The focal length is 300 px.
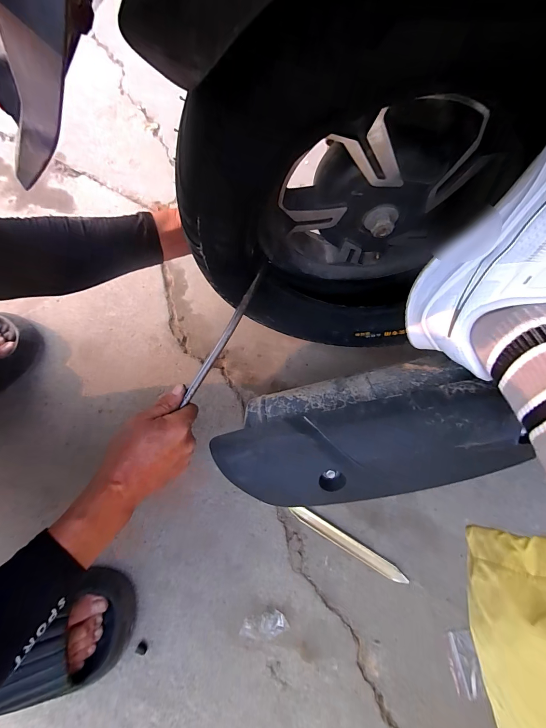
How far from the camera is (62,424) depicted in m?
0.48

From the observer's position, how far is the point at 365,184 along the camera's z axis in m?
0.29

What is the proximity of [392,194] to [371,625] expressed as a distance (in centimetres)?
53.8

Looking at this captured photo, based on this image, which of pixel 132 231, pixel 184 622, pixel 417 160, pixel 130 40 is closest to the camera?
pixel 130 40

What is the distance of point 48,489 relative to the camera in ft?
1.48

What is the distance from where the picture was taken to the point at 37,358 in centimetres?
50.2

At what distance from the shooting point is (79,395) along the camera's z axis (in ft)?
1.60

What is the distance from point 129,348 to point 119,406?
0.323 feet

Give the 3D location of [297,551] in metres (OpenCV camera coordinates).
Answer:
(0.035, 0.272, 0.435)

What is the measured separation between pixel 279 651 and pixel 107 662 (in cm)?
21.7

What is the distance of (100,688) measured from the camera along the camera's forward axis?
0.39 meters

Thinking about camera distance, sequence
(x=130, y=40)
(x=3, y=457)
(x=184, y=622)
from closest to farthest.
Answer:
1. (x=130, y=40)
2. (x=184, y=622)
3. (x=3, y=457)

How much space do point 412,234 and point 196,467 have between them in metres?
0.43

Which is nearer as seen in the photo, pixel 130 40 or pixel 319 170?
pixel 130 40

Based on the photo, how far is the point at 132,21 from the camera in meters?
0.18

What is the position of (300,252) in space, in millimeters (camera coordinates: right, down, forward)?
(37, -151, 406)

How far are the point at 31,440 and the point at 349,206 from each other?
1.860 feet

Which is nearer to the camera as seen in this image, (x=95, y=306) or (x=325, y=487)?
(x=325, y=487)

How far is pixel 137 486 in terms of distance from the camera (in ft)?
1.01

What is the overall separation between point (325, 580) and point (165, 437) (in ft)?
1.04

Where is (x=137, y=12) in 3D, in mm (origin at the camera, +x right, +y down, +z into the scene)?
(-82, -212, 181)

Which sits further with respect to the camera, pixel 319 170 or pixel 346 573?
pixel 346 573

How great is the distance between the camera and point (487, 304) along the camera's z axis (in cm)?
20.6
